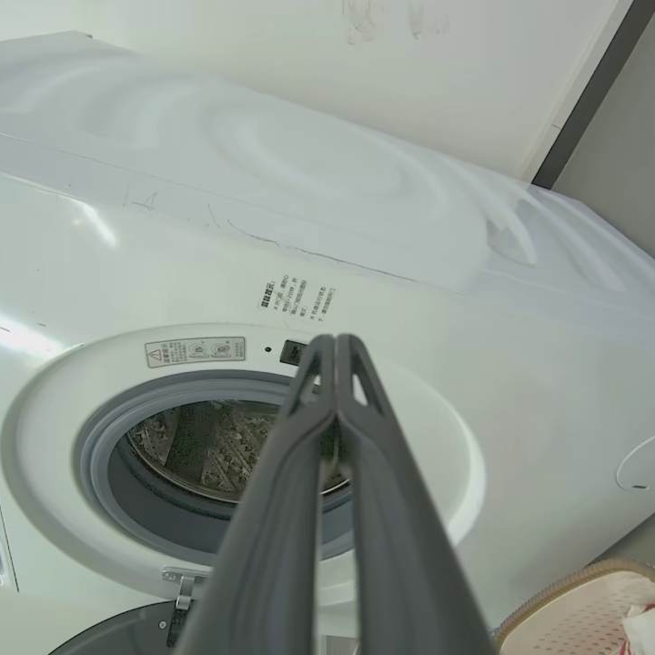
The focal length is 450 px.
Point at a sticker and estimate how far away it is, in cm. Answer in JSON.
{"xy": [217, 348], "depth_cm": 36.7}
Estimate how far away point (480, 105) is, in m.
0.81
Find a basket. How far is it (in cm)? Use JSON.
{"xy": [565, 624], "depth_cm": 50.7}
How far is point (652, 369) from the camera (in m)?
0.37
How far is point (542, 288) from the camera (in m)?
0.39
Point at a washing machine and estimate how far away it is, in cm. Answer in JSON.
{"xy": [100, 226], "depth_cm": 28.1}
